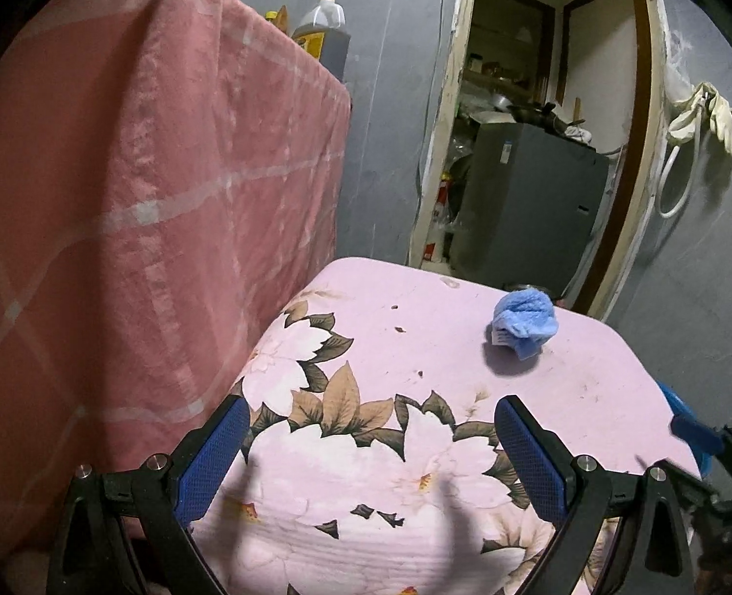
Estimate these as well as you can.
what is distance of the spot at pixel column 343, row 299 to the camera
Maybe 29.6 cm.
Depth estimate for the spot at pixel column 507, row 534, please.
That's 10.8 cm.
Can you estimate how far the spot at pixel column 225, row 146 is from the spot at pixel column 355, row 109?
59.1 cm or so.
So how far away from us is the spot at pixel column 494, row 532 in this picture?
It's about 11.0 cm away.
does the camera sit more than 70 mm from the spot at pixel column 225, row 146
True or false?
true
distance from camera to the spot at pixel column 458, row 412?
19.1 cm from the camera.
